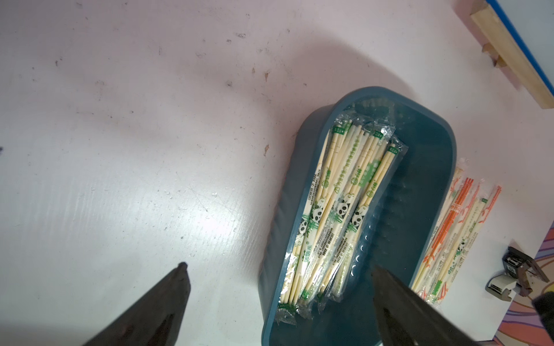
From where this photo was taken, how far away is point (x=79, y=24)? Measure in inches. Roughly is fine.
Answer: 5in
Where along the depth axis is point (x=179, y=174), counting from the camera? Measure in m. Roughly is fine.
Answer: 0.17m
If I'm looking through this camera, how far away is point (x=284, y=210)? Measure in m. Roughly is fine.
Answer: 0.17m
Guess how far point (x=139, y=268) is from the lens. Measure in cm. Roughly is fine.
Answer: 17cm
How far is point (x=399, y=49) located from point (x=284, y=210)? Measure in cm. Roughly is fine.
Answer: 21cm
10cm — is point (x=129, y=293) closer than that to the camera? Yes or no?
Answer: no
